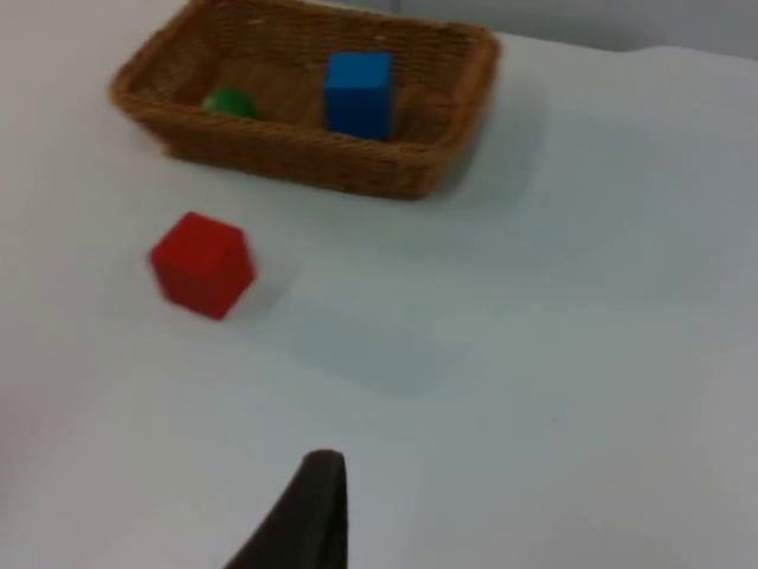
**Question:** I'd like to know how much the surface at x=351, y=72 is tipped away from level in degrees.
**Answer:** 1 degree

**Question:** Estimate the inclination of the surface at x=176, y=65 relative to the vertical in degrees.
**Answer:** 12 degrees

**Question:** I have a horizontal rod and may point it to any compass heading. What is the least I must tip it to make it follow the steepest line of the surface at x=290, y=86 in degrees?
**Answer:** 1 degree

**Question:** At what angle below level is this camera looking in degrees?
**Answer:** 48 degrees

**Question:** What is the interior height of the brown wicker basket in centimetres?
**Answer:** 5.4 cm

